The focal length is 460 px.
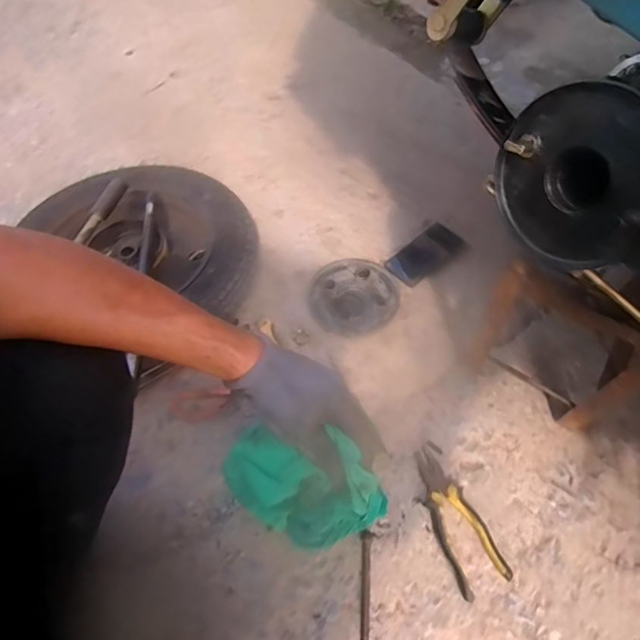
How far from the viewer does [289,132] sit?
44.96 inches

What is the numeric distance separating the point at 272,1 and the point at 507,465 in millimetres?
1601

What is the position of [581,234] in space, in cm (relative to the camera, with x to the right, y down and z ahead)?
(21.8, -7.2, 36.6)

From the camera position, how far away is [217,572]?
659 mm

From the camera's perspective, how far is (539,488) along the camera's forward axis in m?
0.682

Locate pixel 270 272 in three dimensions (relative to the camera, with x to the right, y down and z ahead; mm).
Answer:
(-94, -95, 903)

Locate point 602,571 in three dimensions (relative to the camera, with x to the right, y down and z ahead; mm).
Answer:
(385, 341, 620)

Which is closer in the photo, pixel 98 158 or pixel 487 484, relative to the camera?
pixel 487 484

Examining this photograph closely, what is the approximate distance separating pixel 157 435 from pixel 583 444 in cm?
66.9

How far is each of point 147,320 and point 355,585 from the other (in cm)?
47.1

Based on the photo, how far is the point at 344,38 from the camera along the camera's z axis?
139.7 centimetres

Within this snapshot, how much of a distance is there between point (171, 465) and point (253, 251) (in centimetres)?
36.9

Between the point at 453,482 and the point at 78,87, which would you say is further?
the point at 78,87

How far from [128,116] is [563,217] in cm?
113.1

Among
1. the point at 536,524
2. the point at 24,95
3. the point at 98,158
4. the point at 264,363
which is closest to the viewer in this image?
the point at 264,363

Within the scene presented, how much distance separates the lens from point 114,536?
0.692m

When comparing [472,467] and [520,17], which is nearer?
[472,467]

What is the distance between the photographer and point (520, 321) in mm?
829

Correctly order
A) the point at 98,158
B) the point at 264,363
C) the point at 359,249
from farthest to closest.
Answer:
the point at 98,158 > the point at 359,249 > the point at 264,363

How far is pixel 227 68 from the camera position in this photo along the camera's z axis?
4.233 ft

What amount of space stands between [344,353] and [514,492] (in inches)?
13.41

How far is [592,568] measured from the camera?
624 millimetres

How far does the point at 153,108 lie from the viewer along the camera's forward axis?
118.4 centimetres
